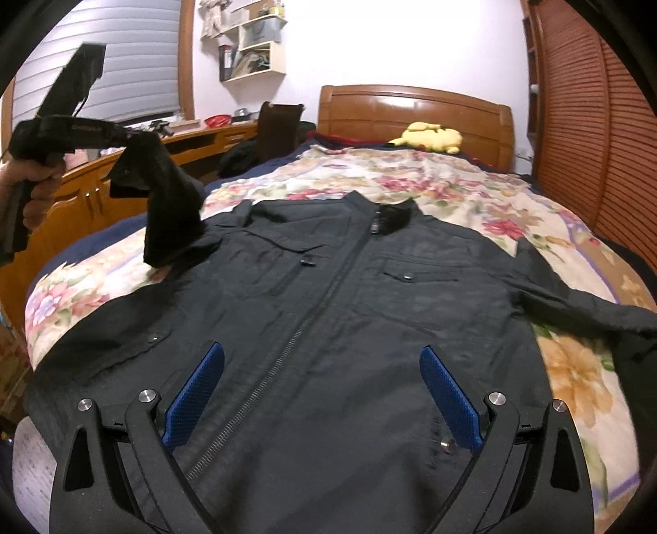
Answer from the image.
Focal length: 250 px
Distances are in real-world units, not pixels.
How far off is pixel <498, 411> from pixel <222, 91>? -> The direct distance between pixel <222, 91> and pixel <498, 411> works out to 100.3 inches.
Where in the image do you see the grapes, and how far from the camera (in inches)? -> I don't see the grapes anywhere in the frame.
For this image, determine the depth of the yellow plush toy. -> From the lens, the yellow plush toy is about 52.5 inches away.
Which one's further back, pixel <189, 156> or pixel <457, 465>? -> Of pixel <189, 156> and pixel <457, 465>, the one farther from the camera is pixel <189, 156>.
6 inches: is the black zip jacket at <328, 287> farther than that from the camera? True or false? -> True.
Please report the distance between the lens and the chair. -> Seen from the camera, the chair lies at a depth of 51.8 inches.
